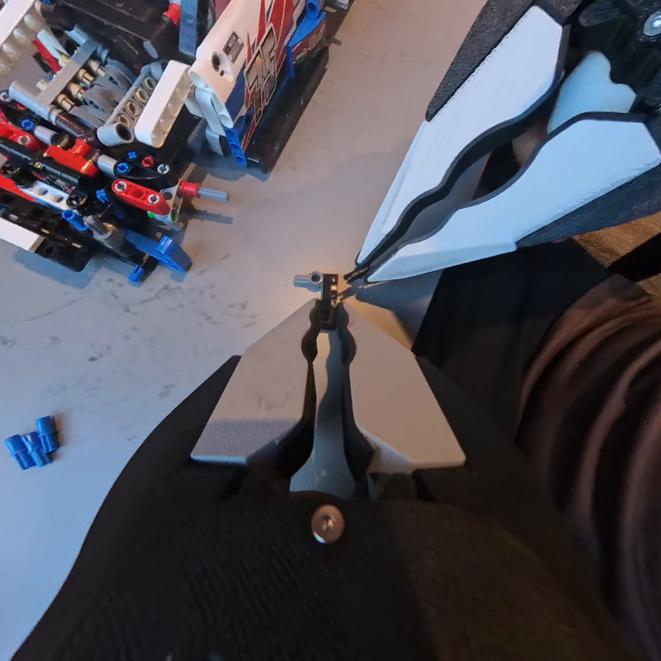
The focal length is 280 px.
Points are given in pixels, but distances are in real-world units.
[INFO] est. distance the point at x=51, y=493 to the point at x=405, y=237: 0.219 metres
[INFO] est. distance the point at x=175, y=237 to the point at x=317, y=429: 0.130 metres
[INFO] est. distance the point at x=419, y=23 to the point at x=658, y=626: 0.358 metres
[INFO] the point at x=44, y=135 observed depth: 0.128 metres
